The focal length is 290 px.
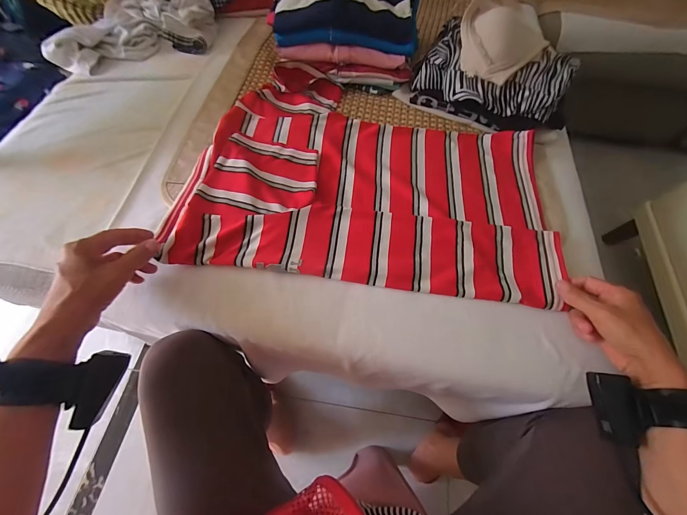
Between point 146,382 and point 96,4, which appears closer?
point 146,382

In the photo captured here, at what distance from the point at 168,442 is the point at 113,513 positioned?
1.612ft

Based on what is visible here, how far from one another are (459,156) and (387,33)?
10.01 inches

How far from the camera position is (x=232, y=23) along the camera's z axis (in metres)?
0.692

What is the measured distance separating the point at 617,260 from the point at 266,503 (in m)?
1.233

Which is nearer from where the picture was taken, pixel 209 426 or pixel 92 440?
pixel 209 426

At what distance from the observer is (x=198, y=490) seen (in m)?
0.335

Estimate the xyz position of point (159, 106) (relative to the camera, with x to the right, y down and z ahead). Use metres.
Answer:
(-0.344, -0.282, 0.547)

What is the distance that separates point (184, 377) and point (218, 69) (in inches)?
23.36

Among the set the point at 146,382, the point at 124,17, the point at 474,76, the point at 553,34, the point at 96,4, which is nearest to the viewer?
the point at 146,382

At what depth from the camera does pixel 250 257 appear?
0.403 meters

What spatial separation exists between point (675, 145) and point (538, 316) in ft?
4.380

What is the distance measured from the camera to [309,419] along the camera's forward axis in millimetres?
709

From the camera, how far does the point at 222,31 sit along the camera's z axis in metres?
0.672

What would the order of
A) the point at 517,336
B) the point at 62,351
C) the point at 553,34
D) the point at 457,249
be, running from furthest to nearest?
the point at 553,34 > the point at 457,249 > the point at 517,336 > the point at 62,351

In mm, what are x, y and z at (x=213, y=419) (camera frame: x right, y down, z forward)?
(-163, 204, 369)

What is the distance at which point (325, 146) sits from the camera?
502mm

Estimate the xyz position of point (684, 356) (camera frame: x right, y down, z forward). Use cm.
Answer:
(80.0, 23.2, 68.8)

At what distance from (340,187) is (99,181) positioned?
0.375 metres

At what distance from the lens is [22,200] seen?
423 millimetres

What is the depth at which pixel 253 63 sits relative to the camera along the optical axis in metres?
0.606

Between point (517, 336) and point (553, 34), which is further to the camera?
point (553, 34)

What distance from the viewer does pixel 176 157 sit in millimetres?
488
